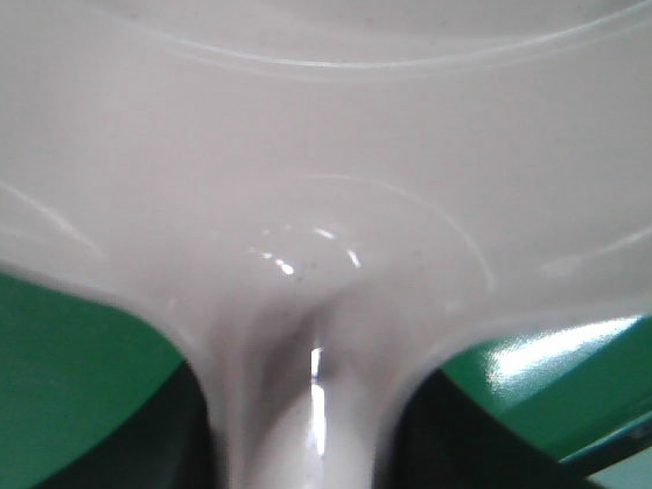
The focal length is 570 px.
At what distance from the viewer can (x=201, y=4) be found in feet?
0.371

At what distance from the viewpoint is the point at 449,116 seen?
11.9cm

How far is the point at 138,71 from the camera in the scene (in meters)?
0.116

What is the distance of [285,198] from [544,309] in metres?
0.068

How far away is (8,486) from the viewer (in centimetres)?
35.2

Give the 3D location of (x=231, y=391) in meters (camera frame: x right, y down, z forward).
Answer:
(-0.016, 0.025, 0.098)

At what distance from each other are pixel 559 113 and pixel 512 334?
0.231 ft

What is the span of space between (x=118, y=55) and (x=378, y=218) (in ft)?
0.207

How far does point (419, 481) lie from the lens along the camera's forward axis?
0.076 m

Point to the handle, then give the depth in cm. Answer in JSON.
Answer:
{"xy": [305, 428], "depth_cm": 9.3}

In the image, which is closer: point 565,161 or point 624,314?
point 565,161

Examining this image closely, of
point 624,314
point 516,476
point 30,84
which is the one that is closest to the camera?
point 516,476

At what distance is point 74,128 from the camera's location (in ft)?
0.367

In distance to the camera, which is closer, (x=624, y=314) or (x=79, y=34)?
(x=79, y=34)

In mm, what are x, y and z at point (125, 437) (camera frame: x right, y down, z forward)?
(-26, 25, 76)

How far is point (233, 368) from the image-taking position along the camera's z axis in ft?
0.339

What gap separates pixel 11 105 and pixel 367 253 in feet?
0.253

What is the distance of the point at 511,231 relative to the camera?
0.116 meters
